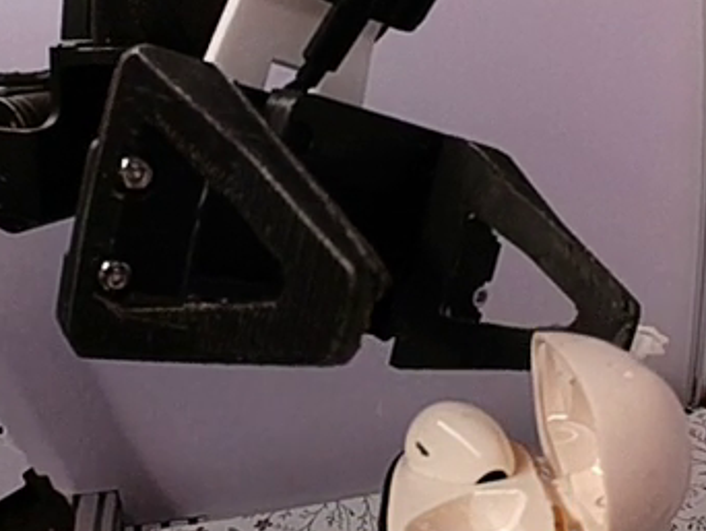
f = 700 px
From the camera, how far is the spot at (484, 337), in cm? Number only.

17.6

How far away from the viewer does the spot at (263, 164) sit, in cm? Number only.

11.4

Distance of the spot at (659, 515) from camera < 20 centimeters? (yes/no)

Yes.

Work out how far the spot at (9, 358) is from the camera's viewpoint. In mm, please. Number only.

662

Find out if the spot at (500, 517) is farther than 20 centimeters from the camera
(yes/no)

No.

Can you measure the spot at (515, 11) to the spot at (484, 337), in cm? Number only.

58.9

